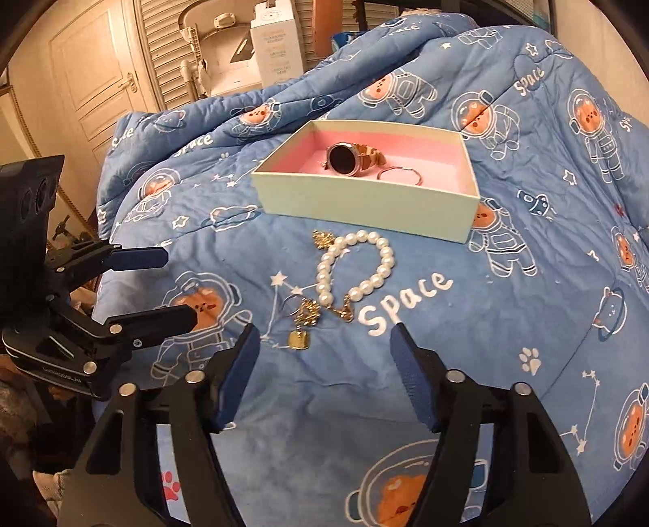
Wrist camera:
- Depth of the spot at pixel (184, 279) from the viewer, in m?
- 0.190 metres
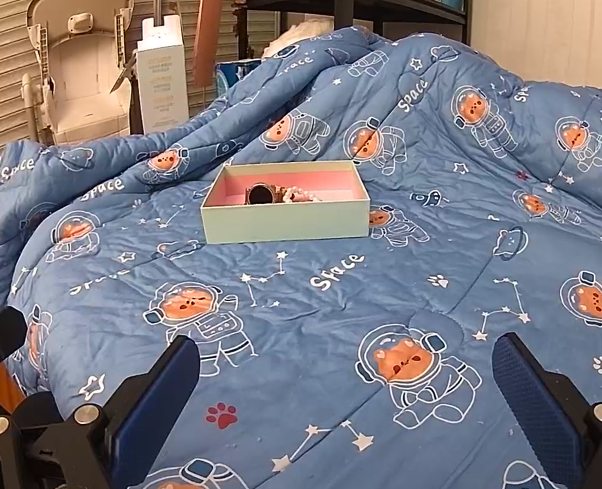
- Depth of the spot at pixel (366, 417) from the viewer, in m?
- 0.219 metres
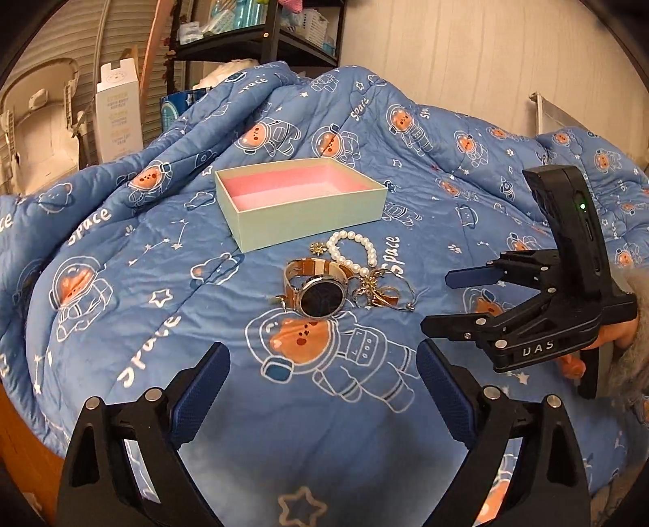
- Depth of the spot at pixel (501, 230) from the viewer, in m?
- 0.362 metres
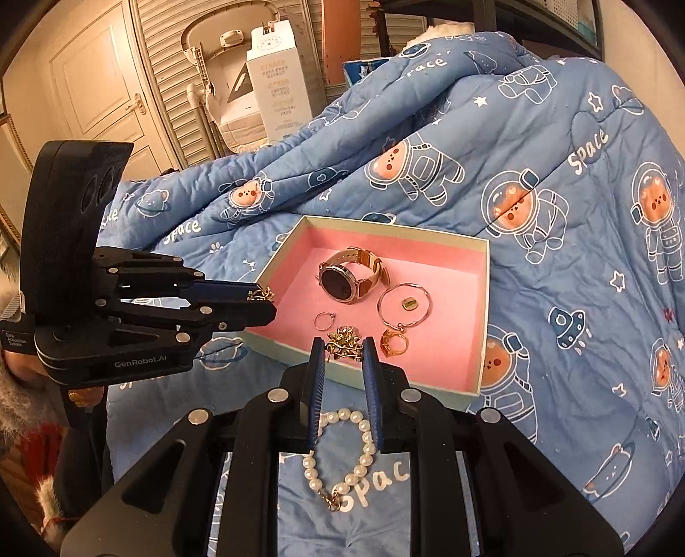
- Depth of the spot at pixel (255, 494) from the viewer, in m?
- 0.041 metres
